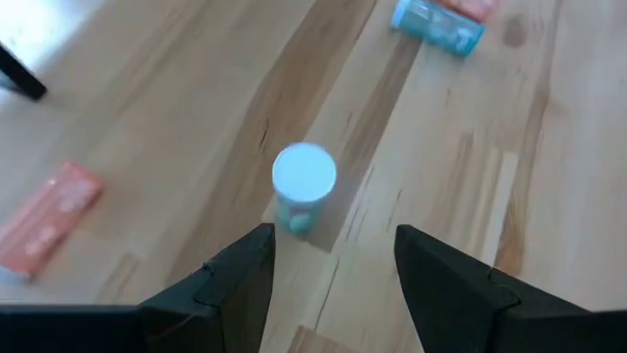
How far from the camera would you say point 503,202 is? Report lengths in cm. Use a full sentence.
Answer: From the lens, point 503,202 is about 20.9 cm away.
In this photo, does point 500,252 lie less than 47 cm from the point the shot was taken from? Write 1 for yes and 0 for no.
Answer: 1
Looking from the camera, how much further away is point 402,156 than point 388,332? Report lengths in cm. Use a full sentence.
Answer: The difference in camera distance, point 402,156 minus point 388,332, is 4.1 cm.
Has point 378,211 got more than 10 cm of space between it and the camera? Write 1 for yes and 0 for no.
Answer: 1
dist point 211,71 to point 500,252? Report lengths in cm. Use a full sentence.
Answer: The vector from point 211,71 to point 500,252 has a length of 21.6 cm.
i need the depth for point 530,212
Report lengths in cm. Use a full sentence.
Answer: In camera coordinates, point 530,212 has a depth of 20.8 cm.
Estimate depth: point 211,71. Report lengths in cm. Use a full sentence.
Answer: Point 211,71 lies at roughly 22.8 cm from the camera.
